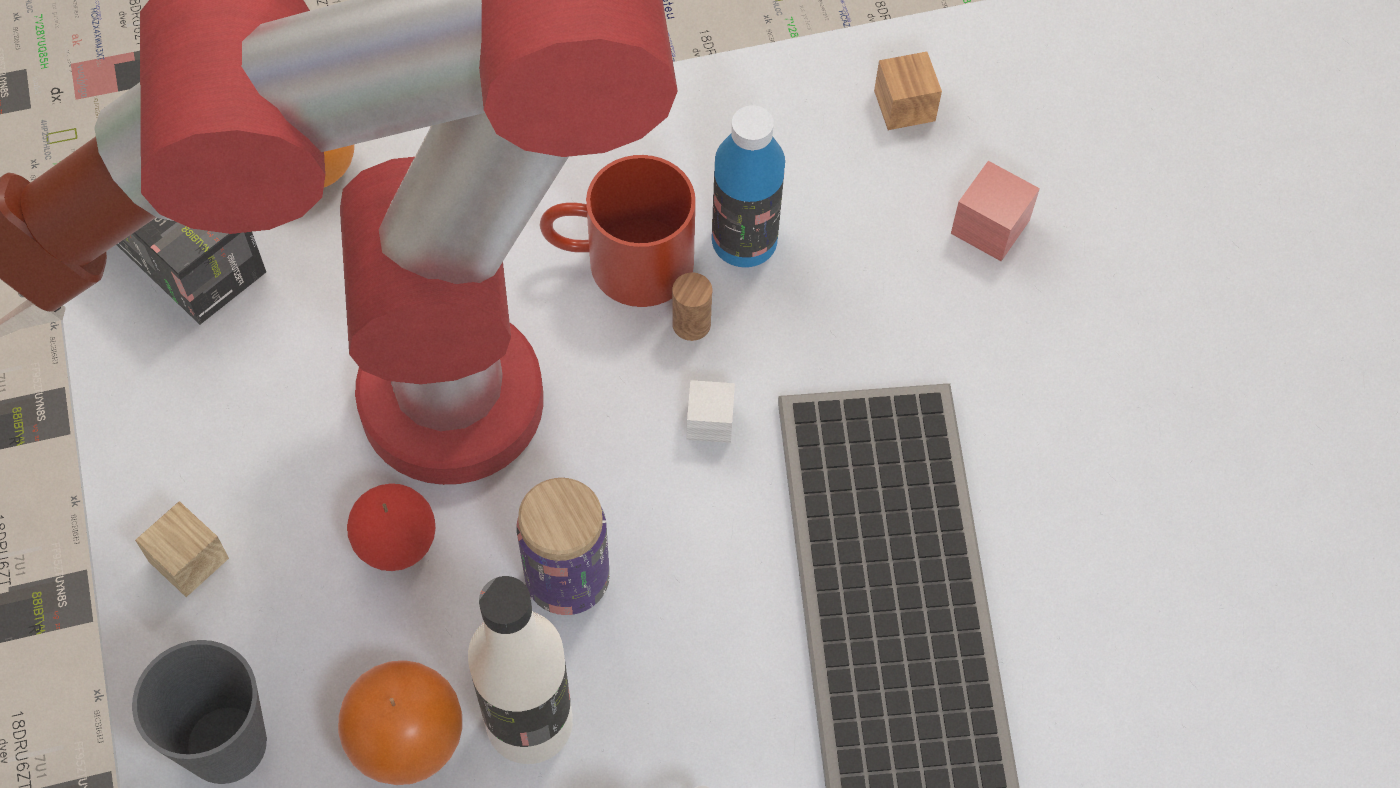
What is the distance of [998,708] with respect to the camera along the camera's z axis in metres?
1.314

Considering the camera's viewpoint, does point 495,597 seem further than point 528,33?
Yes

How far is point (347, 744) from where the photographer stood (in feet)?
4.111

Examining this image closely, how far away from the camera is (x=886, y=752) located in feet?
4.249

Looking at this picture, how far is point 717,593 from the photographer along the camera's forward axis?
1.365 metres

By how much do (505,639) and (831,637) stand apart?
291mm

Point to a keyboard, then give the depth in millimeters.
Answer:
(894,592), 1352 millimeters

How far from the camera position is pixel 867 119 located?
155.8cm

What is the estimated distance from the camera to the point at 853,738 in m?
1.299

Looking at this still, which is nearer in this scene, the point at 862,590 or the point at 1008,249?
the point at 862,590

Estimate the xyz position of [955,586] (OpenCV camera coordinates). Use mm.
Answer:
(181, 137, 1352)

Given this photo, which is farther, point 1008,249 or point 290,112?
point 1008,249

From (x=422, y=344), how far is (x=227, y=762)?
0.985ft

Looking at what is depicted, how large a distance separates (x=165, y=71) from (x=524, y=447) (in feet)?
1.421

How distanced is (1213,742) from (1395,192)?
500 millimetres

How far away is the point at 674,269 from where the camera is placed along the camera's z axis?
1440mm

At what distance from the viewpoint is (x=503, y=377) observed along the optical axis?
140.3cm

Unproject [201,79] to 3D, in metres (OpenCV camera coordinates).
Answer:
(-0.279, -0.176, 1.066)
